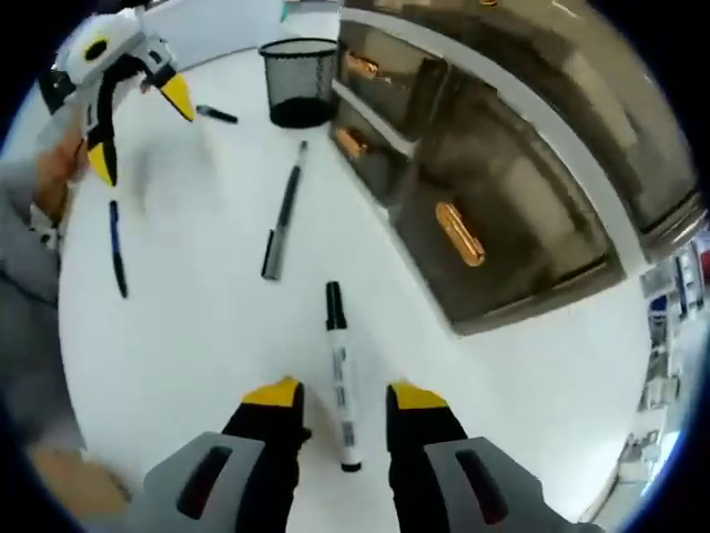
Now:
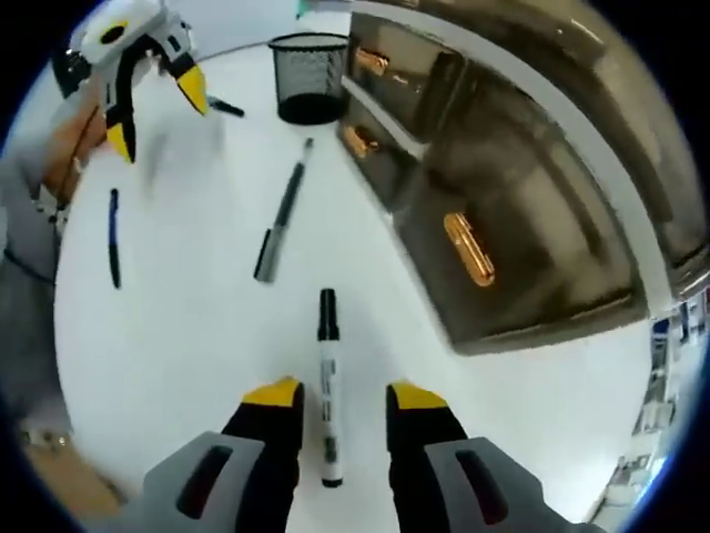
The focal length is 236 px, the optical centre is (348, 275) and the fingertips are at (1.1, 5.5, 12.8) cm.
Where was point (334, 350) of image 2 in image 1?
[343, 338]
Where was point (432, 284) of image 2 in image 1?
[428, 271]
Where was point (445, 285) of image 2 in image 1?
[440, 271]
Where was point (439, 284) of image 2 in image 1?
[435, 270]
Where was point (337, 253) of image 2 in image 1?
[338, 249]
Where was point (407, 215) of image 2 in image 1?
[402, 211]
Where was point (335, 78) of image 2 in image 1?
[325, 82]
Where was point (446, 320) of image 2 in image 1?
[443, 303]
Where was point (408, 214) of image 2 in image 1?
[403, 209]
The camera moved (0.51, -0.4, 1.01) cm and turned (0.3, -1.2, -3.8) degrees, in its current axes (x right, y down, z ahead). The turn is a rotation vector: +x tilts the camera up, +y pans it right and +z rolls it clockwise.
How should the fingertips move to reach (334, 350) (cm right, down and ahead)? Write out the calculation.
In image 1: (343, 338)
Lens distortion: small
With the camera's turn undone = (343, 338) rotated by (-0.3, 1.2, 3.8) degrees = (344, 339)
Shift in y = 339 - 350 = -11 px
Pixels from centre = 339 - 275 = 64 px
Depth = (focal length * move down - pixels from centre * move ahead) / shift = (236 * (-0.4) - 64 * 1.01) / (-11) = (-94.4 - 64.64) / (-11) = -159.04 / (-11) = 14.5 cm
Right of the camera ~ -0.9 cm
Down from the camera ~ 4.8 cm
Offset = (right, down, depth) - fingertips = (-0.9, 4.8, 14.5) - (1.1, 5.5, 12.8) = (-2.0, -0.7, 1.7) cm
If I closed now, would that point be between the fingertips? no
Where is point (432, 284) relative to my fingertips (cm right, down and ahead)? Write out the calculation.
In image 1: (428, 271)
Lens distortion: small
With the camera's turn undone = (428, 271) rotated by (-0.3, 1.2, 3.8) degrees = (434, 278)
Shift in y = 278 - 284 = -6 px, too small to triangulate
Depth ~ 14.7 cm
Right of the camera ~ 5.5 cm
Down from the camera ~ 0.6 cm
Offset = (right, down, depth) - fingertips = (5.5, 0.6, 14.7) - (1.1, 5.5, 12.8) = (4.4, -4.9, 1.9) cm
If I closed now, would that point be between the fingertips? no
